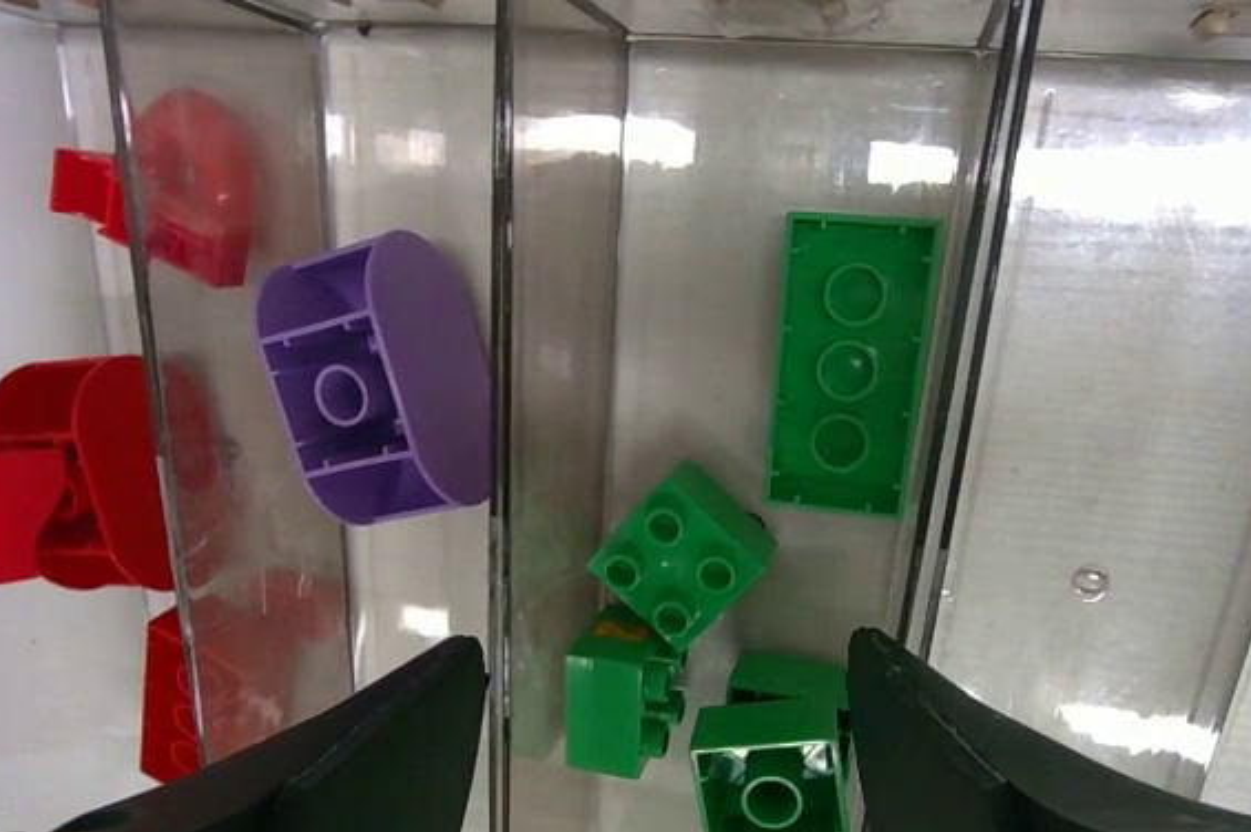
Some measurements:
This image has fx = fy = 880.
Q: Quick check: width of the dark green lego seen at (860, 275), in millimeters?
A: 31 millimeters
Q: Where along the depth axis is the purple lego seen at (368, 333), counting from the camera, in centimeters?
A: 18.4 centimeters
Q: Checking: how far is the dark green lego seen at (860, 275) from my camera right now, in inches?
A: 7.2 inches
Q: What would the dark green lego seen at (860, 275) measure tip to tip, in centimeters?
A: 6.3 centimeters
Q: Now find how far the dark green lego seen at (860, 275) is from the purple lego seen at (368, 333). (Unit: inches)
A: 4.1 inches
